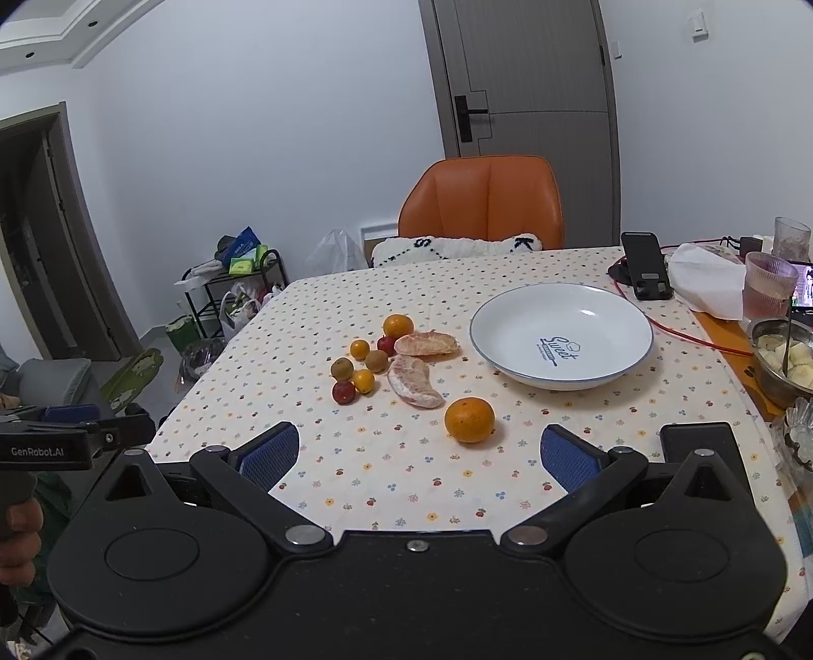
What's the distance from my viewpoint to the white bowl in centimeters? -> 46.1
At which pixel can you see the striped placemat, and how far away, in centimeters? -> not found
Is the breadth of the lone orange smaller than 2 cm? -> no
